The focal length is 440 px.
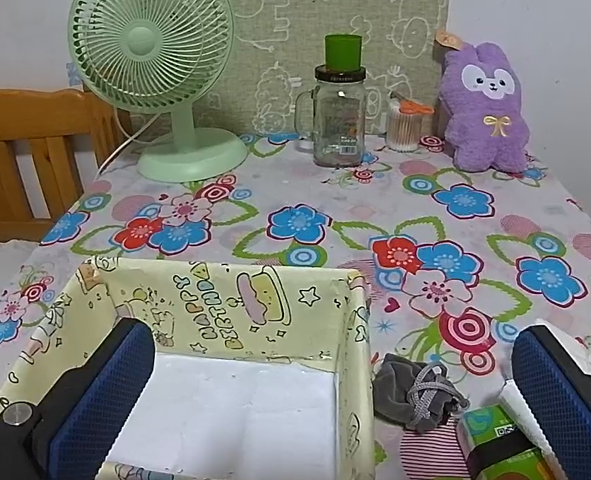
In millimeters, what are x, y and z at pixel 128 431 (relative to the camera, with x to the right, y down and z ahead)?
(-120, 138, 274)

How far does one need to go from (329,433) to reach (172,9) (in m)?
0.455

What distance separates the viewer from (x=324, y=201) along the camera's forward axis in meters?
0.549

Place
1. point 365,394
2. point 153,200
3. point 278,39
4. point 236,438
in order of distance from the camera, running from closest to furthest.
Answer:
point 365,394 < point 236,438 < point 153,200 < point 278,39

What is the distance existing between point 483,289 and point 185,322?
0.909 ft

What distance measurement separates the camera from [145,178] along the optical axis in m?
0.619

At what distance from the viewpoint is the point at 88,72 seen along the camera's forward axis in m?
0.489

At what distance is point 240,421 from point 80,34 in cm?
47.7

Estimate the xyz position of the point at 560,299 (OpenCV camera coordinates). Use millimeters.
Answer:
(261, 65, 373)

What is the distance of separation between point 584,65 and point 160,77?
734mm

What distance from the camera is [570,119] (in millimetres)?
696

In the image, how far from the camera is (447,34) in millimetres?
627

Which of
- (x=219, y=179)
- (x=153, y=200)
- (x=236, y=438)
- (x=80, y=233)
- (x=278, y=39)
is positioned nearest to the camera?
(x=236, y=438)

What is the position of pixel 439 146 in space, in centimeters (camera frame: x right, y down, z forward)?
(24.0, -15.4, 68.8)

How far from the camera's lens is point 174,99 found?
1.722ft

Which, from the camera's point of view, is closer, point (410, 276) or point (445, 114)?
point (410, 276)

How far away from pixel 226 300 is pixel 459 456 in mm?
193

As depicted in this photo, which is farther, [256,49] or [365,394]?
[256,49]

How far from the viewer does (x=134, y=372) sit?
106 millimetres

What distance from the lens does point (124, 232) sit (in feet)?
1.638

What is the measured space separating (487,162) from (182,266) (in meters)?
0.492

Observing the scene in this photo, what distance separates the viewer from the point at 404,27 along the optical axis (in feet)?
2.091

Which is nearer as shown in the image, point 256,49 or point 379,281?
point 379,281
